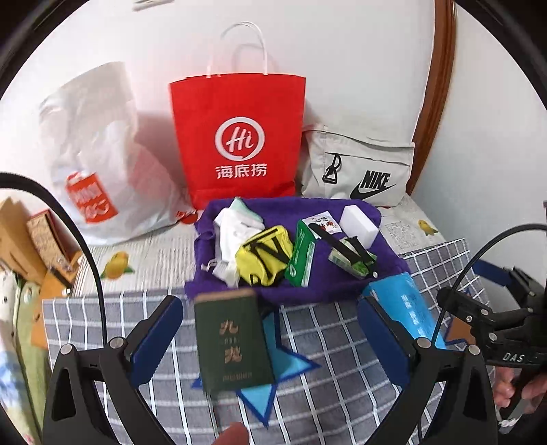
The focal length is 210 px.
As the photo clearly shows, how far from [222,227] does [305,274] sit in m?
0.154

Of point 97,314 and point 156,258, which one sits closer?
point 97,314

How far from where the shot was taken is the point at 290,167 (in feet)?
1.299

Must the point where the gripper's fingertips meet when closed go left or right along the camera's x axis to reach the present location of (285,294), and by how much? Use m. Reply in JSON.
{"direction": "right", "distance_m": 0.023}

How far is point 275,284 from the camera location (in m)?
0.311

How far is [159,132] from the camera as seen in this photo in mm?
400

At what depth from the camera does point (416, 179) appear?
2.071 ft

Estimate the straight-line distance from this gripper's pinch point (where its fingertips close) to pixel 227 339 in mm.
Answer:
118

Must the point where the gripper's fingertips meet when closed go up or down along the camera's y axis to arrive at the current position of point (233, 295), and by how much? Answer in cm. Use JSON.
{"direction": "down", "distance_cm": 3.5}

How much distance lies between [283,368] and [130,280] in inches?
11.37

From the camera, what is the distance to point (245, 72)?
34.8 centimetres

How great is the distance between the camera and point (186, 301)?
0.939 feet

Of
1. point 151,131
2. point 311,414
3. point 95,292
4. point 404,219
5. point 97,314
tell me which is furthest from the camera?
point 404,219

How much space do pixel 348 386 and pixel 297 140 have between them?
411mm

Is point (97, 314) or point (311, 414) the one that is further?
point (97, 314)

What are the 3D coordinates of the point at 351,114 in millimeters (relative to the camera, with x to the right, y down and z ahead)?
(226, -343, 477)

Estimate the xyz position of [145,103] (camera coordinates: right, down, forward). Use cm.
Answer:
(-27.8, -30.1, 33.9)

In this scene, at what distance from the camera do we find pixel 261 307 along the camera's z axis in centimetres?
29.1

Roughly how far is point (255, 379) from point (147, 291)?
21.0 centimetres

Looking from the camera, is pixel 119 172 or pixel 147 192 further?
pixel 147 192

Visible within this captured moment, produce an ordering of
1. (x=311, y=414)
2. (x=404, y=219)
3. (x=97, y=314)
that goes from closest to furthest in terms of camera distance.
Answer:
(x=311, y=414), (x=97, y=314), (x=404, y=219)

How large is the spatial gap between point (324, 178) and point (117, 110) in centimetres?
40.2

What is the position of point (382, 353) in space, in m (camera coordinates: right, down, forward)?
(0.051, 0.052, 0.075)

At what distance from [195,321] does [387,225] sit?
1.490 ft

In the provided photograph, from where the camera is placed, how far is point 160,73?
0.299 metres

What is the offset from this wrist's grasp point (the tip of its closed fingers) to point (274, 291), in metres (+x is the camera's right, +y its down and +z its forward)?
(0.007, 0.038, 0.148)

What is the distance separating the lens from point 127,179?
0.847 feet
